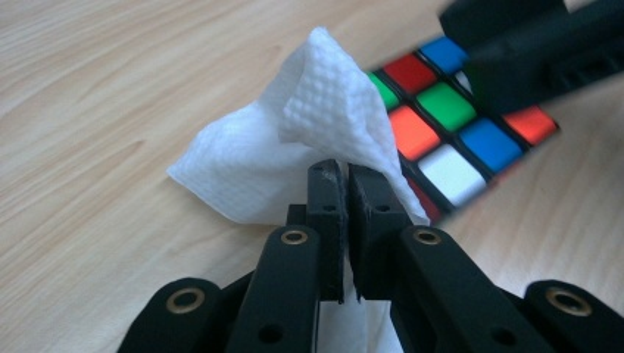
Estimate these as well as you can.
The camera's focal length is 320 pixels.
What's the camera depth reading for point (231, 194)? Answer in a sentence. Looking through the camera, point (231, 194) is about 10.9 cm away.
What's the camera depth reading for the crumpled wipe at (295, 138)? Answer in a sentence. Looking through the camera, the crumpled wipe at (295, 138) is about 8.6 cm away.
What's the camera depth reading for the puzzle cube at (442, 125)? Answer in a sentence. Looking through the camera, the puzzle cube at (442, 125) is about 10.6 cm away.
What's the camera depth reading for point (582, 178)? Answer in a sentence. Looking through the camera, point (582, 178) is about 16.2 cm away.
